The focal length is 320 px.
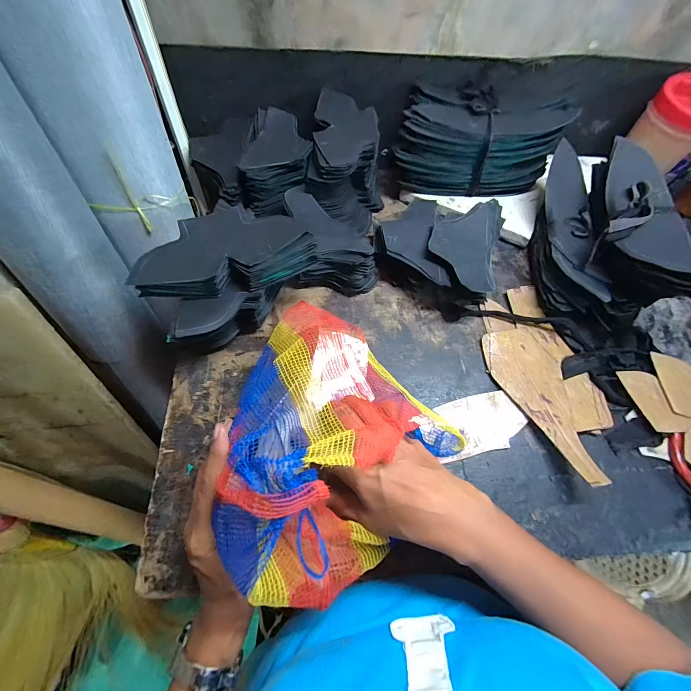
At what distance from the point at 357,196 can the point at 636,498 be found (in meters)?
0.530

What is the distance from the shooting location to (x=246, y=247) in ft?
1.168

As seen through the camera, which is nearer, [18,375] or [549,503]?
[549,503]

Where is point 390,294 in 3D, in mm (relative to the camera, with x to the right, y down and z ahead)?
(66, -75, 461)

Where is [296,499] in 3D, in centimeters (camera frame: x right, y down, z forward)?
(-3.0, 9.4, 19.3)

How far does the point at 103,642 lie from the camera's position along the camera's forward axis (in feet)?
1.808

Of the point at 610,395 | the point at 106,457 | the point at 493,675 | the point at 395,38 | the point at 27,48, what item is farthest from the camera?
the point at 106,457

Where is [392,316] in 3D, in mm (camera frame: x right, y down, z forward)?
(66, -40, 444)

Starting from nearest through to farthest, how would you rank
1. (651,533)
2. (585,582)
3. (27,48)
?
(585,582), (27,48), (651,533)

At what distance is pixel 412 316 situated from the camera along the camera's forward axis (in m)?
0.445

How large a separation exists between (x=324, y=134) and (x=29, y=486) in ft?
2.055

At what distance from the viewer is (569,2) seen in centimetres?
43.7

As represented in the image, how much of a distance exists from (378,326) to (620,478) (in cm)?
32.9

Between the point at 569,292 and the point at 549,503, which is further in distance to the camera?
the point at 569,292

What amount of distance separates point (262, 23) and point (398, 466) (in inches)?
24.03

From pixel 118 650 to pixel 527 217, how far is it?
3.346ft

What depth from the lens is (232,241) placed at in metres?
0.359

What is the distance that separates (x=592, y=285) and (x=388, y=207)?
32.4cm

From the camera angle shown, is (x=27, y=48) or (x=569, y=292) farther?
(x=569, y=292)

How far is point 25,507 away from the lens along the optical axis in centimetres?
40.5

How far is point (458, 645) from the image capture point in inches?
7.97

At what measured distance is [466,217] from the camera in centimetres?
44.3

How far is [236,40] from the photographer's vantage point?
46.2 centimetres
